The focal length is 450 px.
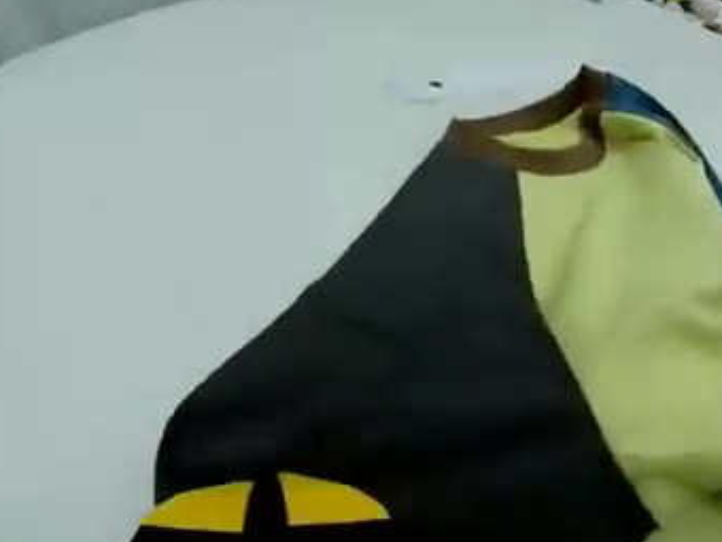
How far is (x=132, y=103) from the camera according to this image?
0.322 metres

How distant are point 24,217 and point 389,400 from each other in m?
0.237

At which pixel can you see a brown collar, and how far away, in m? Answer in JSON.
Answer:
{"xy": [529, 126], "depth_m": 0.259}

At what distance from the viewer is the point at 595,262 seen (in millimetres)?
175

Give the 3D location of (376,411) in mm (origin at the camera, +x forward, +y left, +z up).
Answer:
(127, -6, -40)

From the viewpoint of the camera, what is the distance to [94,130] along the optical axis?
0.957 ft

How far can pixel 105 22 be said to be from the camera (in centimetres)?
68.5

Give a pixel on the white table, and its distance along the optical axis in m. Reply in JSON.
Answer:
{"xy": [115, 196], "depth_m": 0.226}

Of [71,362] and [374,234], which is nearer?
[71,362]

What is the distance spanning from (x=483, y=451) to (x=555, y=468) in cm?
2.4

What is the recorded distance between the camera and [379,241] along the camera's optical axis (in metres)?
0.190

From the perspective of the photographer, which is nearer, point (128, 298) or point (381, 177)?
point (128, 298)

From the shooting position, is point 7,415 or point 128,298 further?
point 128,298

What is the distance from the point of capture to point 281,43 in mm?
407

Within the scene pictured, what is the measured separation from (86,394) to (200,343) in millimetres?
48

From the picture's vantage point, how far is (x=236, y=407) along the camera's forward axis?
0.419ft

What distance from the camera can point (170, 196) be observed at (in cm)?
22.3

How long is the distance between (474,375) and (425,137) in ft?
0.543

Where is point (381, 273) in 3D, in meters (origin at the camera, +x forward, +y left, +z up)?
(0.176, -0.008, -0.001)

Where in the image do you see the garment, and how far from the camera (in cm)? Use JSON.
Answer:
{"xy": [453, 326], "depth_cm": 15.6}
